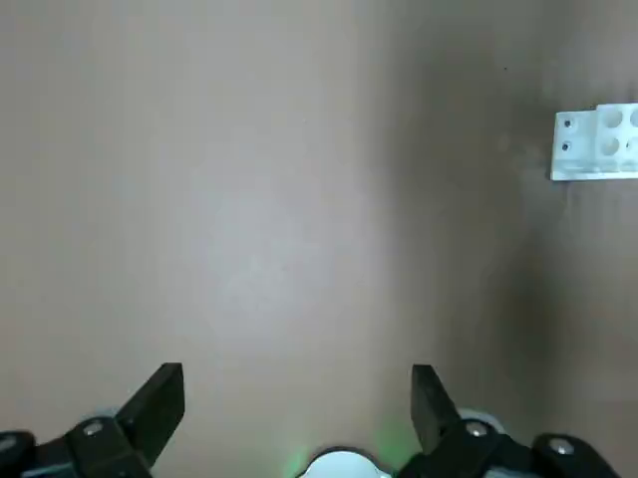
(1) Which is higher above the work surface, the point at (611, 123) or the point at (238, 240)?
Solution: the point at (611, 123)
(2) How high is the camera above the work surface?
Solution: around 23.9 inches
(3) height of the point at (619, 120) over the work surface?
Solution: around 3.7 inches
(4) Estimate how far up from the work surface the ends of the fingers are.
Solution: around 18.4 inches
